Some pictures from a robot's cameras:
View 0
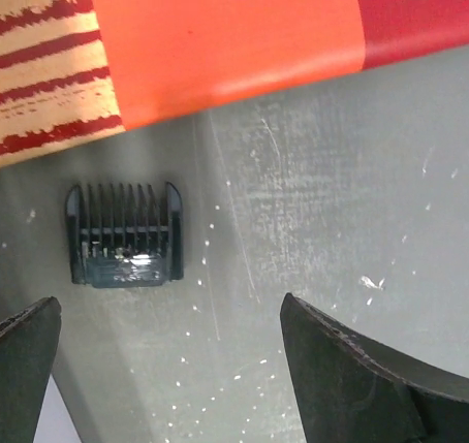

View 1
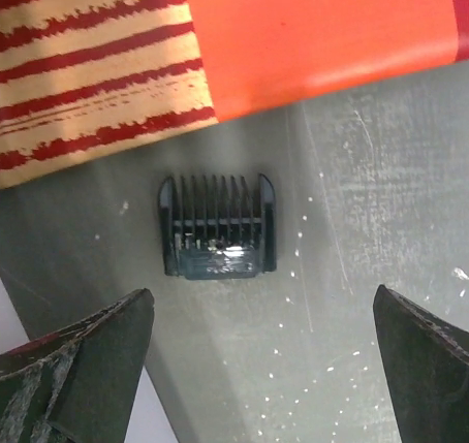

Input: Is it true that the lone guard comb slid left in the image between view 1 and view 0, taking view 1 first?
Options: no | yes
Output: yes
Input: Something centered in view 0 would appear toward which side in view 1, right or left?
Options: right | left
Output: right
